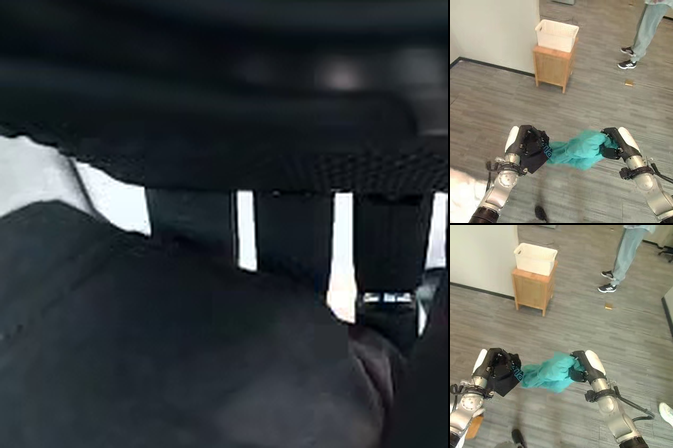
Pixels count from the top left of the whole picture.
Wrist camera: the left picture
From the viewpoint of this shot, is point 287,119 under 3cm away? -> no
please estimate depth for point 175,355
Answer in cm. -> Roughly 11cm from the viewpoint.
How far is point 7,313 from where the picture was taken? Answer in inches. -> I'd say 4in.
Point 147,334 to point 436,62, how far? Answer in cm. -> Around 7cm, point to point.
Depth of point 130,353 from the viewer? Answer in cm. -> 11cm from the camera.
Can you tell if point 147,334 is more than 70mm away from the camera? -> yes
